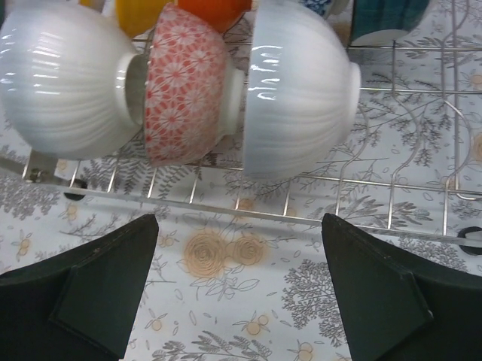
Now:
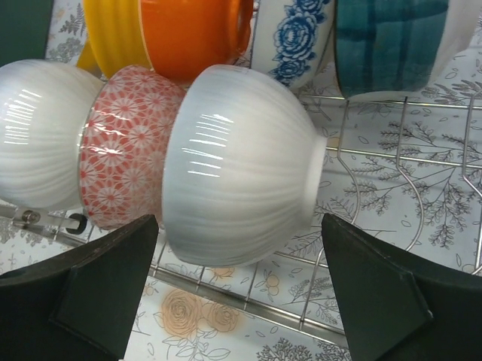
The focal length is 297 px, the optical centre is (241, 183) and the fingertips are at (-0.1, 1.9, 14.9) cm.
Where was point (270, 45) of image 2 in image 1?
out of view
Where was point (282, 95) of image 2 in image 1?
[327, 27]
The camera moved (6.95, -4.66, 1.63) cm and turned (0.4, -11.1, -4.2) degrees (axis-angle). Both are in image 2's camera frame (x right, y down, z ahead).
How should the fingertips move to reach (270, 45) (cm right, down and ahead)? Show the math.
Same point in image 1: out of view, so can't triangulate
Depth by eye ≈ 16.9 cm
Right of the camera ≈ 1.7 cm
Down from the camera ≈ -8.0 cm
From the fingertips = (right, down, depth) - fingertips = (1.7, -8.0, 16.9) - (-0.1, 1.9, 14.9) = (1.8, -9.9, 2.0) cm
If I closed now, would that point be between the fingertips? no
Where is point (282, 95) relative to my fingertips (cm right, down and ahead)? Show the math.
Same point in image 1: (327, 27)
Lens distortion: small
With the camera's turn undone = (327, 27) rotated by (-0.4, 11.1, 4.2) degrees = (406, 26)
Shift in x = 406 - 282 = 124 px
Pixels from centre = 406 - 241 = 165 px
Depth = (focal length * move right - pixels from centre * move ahead) / shift = (297 * 6.95 - 165 * 1.63) / 124 = (2064.15 - 268.95) / 124 = 1795.2 / 124 = 14.5 cm
Right of the camera = (x - centre x) * depth / focal length = (282 - 241) * 14.5 / 297 = 2.0 cm
Down from the camera = (y - centre y) * depth / focal length = (95 - 183) * 14.5 / 297 = -4.3 cm
From the fingertips = (right, down, depth) - fingertips = (2.0, -4.3, 14.5) - (-0.1, 1.9, 14.9) = (2.1, -6.2, -0.4) cm
If I closed now, would that point be between the fingertips? no
